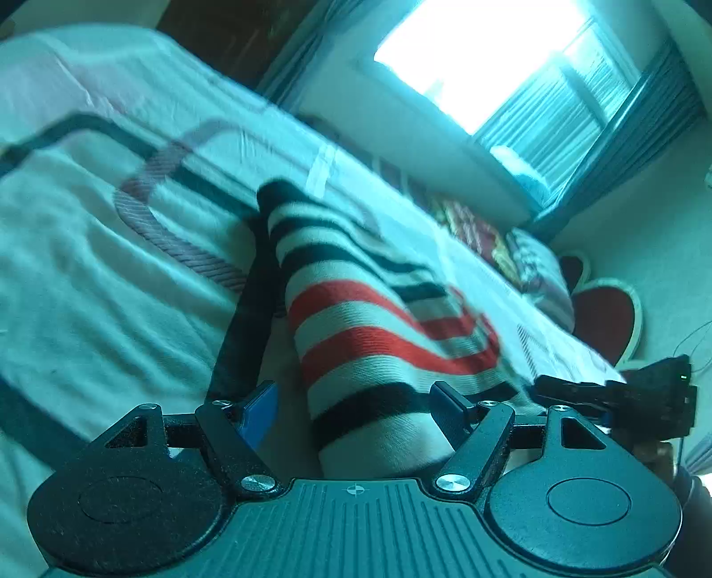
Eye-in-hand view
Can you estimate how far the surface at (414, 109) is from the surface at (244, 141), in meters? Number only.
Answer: 1.688
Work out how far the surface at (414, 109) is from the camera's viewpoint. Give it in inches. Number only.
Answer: 64.3
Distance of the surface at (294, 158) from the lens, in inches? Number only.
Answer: 14.7
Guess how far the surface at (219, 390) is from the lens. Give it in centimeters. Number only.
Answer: 16.4
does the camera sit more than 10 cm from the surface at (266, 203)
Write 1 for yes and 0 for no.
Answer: 1
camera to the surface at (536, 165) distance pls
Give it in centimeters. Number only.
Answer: 197.3
